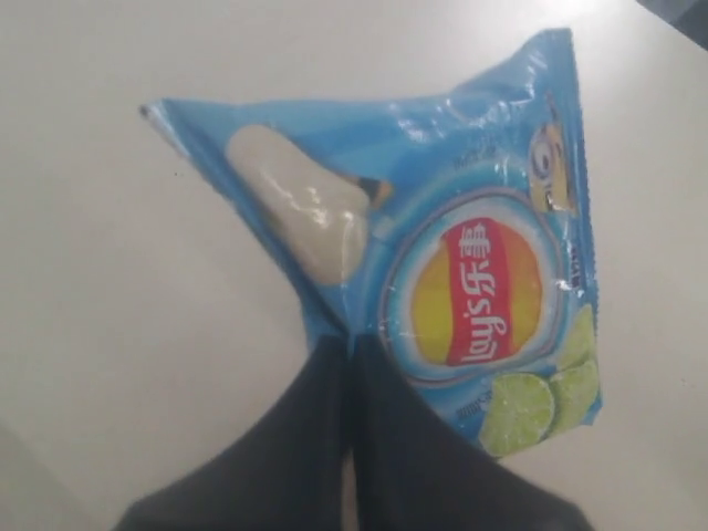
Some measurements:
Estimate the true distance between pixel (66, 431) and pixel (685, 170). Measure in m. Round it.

0.47 m

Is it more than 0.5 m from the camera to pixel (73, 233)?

no

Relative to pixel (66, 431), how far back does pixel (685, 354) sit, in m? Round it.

0.11 m

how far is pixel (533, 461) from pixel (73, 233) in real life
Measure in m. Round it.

0.27 m

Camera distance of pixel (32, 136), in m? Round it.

0.31 m

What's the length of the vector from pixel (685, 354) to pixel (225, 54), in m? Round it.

0.37 m

